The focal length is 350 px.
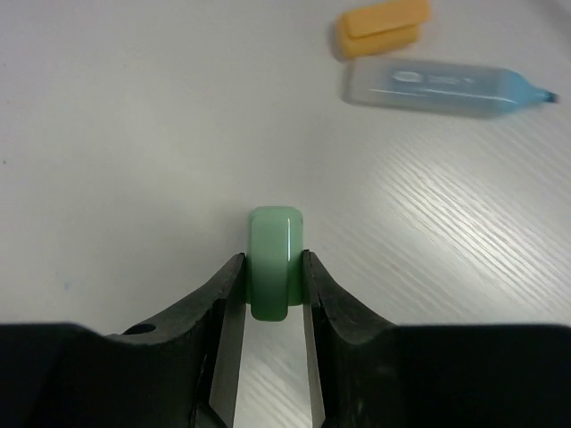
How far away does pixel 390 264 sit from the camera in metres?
0.19

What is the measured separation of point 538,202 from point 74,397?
0.698 feet

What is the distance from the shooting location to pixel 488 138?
0.18m

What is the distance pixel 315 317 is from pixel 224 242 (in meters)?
0.12

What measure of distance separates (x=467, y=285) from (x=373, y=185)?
7.2cm

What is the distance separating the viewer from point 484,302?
182 mm

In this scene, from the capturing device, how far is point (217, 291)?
101 mm

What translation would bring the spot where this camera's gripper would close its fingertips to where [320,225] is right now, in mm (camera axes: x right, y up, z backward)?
(23, 15, -39)

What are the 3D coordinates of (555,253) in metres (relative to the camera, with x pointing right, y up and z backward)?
(0.139, -0.019, -0.180)

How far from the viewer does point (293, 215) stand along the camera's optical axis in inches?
5.62

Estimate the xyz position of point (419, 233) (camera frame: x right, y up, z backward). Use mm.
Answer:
(70, -9, -185)

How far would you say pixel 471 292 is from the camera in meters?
0.18

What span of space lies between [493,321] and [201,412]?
0.17 m

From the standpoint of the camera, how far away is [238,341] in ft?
0.38

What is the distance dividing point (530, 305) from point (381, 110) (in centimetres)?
12.8

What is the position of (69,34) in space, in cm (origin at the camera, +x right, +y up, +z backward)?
(-12.7, 10.6, -20.2)

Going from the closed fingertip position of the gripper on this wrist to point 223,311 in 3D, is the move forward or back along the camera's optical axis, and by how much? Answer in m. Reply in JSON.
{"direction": "back", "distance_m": 0.060}

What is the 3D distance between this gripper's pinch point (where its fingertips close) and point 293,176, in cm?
5.8

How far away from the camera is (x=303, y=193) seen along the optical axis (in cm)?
19.0

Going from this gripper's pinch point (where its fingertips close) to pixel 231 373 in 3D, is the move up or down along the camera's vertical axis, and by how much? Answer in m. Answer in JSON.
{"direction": "down", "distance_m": 0.026}

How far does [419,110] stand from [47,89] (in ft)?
0.69

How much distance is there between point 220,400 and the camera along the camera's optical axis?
8.6 centimetres
